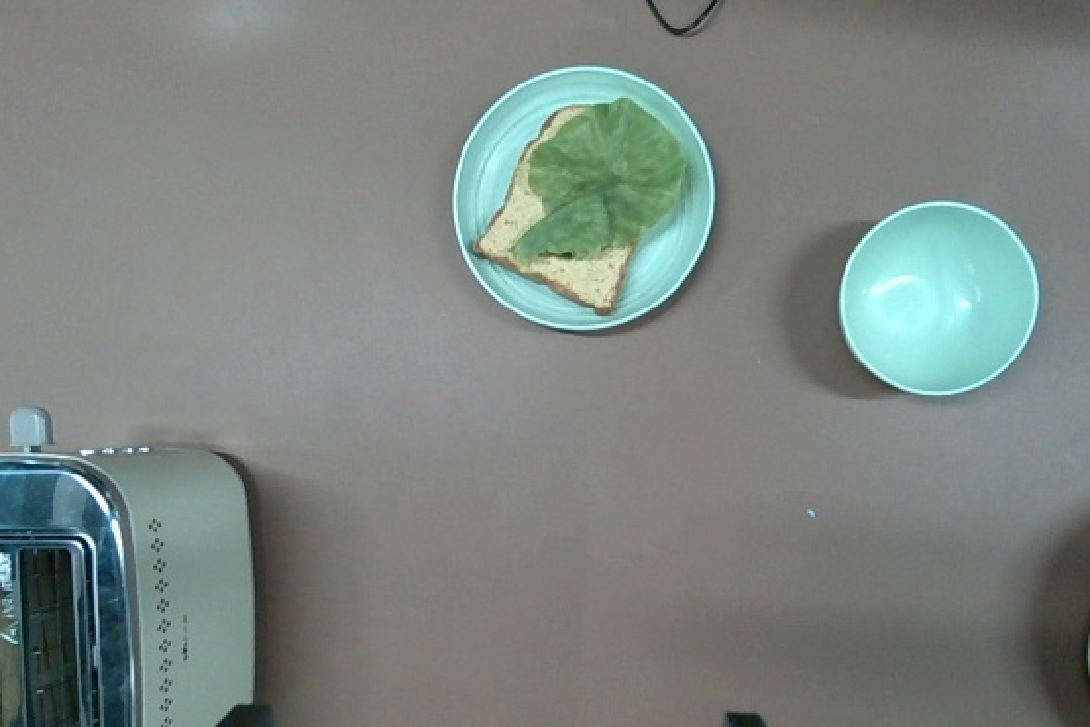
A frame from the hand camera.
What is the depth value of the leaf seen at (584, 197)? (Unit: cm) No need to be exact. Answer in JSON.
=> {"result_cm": 56}
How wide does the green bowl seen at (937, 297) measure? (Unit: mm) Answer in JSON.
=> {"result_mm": 132}
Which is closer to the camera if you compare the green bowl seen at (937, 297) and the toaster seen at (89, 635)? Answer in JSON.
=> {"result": "toaster"}
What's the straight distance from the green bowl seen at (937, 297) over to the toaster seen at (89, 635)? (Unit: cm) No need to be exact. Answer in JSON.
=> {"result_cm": 62}
